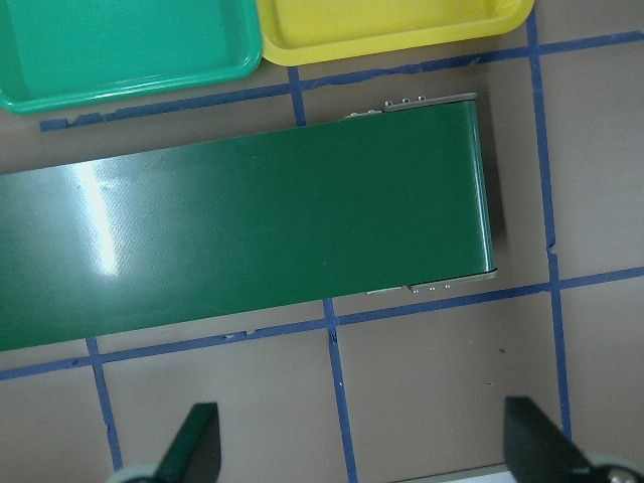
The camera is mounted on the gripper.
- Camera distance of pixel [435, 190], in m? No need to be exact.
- approximately 0.40 meters
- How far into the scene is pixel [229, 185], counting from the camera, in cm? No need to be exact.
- approximately 39 centimeters
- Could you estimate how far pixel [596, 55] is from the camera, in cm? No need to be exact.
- approximately 46 centimeters
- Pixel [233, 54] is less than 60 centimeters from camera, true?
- yes
